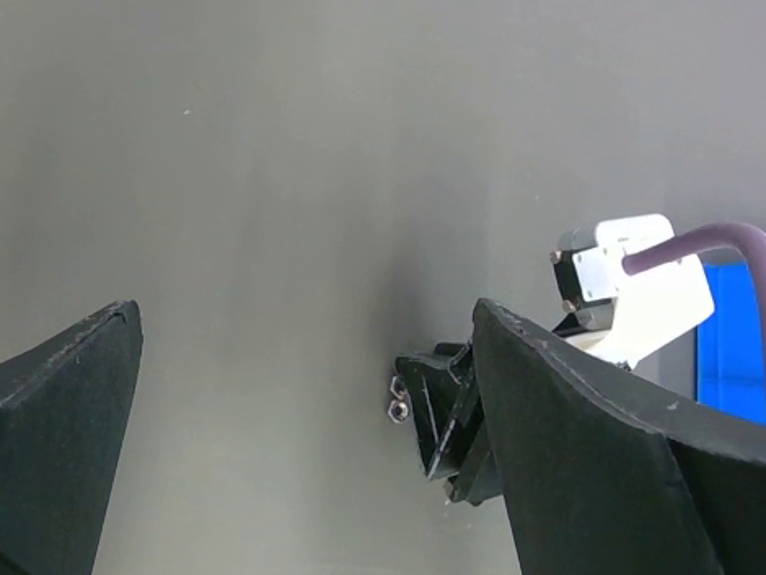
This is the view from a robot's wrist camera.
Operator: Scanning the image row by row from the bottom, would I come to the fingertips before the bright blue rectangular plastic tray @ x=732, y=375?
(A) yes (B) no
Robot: (B) no
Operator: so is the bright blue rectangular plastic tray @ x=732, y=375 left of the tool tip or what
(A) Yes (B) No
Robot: (B) No
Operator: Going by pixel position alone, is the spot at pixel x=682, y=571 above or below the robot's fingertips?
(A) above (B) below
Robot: (B) below
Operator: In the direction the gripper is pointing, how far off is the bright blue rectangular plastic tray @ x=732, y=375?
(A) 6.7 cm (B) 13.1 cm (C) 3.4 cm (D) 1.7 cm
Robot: (B) 13.1 cm
